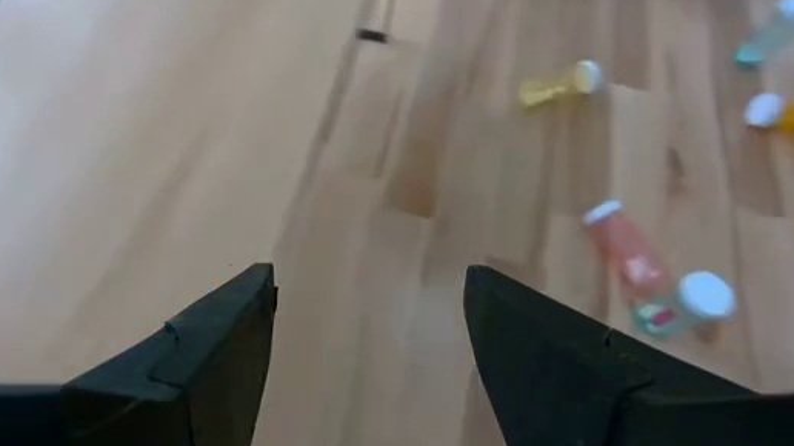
First claim: the yellow bottle at (579, 82) is closer to the camera than the white cap at (705, 291). Second claim: the white cap at (705, 291) is closer to the camera than the yellow bottle at (579, 82). Which should be rejected, the first claim or the second claim? -> the first claim
If you convert top-origin pixel y to y-up coordinates using y' = height - y, which has the smaller y', the orange bottle at (627, 249) or the yellow bottle at (579, 82)? -> the orange bottle
